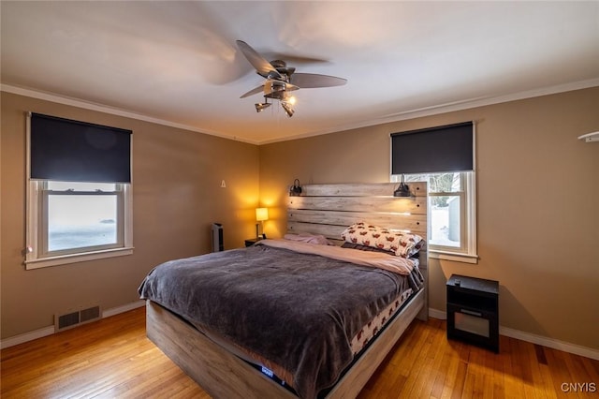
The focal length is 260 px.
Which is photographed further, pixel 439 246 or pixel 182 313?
pixel 439 246

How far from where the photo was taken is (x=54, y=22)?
157 cm

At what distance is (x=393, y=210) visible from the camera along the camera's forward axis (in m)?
3.27

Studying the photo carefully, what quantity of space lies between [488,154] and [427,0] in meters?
2.01

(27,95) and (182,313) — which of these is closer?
(182,313)

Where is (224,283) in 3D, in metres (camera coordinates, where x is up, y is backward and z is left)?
(-0.63, -1.95, 0.57)

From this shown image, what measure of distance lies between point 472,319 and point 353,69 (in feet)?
8.42

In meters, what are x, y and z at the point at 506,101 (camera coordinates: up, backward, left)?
(1.01, -2.67, -2.14)

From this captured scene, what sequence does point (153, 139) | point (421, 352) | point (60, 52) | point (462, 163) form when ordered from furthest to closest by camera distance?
point (153, 139) → point (462, 163) → point (421, 352) → point (60, 52)

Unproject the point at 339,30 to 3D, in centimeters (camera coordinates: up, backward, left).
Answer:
(107, -164, -25)

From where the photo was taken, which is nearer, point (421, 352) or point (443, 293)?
point (421, 352)

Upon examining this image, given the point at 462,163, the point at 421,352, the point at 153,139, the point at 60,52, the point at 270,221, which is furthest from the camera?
the point at 270,221

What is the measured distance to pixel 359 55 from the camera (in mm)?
1938

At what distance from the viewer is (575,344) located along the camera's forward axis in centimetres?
237

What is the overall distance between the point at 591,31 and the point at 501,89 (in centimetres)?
90

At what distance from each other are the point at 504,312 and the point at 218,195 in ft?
13.1

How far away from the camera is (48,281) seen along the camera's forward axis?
2713mm

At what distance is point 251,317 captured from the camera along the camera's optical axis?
161 cm

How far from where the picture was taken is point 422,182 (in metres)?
3.07

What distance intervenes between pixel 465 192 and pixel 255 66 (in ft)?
8.70

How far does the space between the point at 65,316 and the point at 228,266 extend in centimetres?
200

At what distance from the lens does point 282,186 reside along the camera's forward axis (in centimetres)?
460

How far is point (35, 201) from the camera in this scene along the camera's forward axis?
2.65 metres
